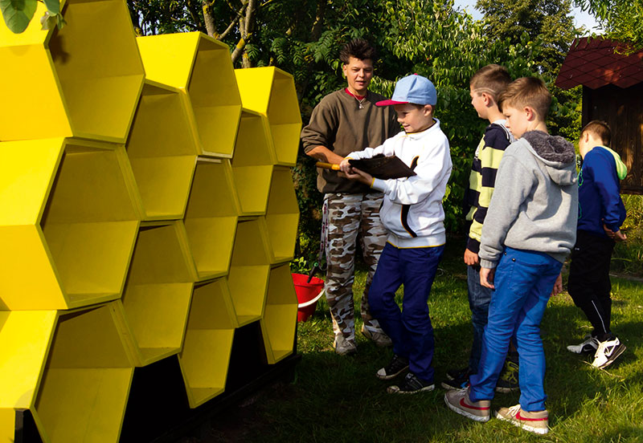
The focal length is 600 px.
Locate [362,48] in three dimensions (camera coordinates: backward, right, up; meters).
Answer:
(-4.50, 0.31, 1.30)

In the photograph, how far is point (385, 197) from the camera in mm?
3793

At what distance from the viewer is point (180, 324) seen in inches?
112

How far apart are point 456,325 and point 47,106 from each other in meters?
4.09

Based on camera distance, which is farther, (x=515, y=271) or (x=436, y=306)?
(x=436, y=306)

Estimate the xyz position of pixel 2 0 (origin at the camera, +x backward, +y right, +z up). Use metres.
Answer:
(-1.38, -0.73, 0.51)

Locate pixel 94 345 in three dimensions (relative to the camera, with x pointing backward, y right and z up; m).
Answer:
(-2.55, -0.96, -0.53)

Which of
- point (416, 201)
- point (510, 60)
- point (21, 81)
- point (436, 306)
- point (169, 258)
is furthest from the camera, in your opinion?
point (510, 60)

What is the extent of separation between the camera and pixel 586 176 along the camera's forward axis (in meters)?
4.77

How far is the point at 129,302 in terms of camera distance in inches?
114

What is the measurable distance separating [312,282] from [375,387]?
157cm

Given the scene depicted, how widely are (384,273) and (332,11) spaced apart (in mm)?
4986

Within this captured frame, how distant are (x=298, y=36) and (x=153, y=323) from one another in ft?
18.7

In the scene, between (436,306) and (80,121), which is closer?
(80,121)

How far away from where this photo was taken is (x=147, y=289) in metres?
2.94

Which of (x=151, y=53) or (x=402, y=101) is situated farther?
(x=402, y=101)

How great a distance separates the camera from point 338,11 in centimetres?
778

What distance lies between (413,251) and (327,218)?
107 centimetres

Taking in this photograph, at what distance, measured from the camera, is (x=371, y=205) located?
4.55m

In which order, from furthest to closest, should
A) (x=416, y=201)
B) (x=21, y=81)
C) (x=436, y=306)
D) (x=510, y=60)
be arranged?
(x=510, y=60) → (x=436, y=306) → (x=416, y=201) → (x=21, y=81)

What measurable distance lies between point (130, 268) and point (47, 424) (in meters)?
0.80

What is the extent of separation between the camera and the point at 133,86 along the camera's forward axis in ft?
8.07

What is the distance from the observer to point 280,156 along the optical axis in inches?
154
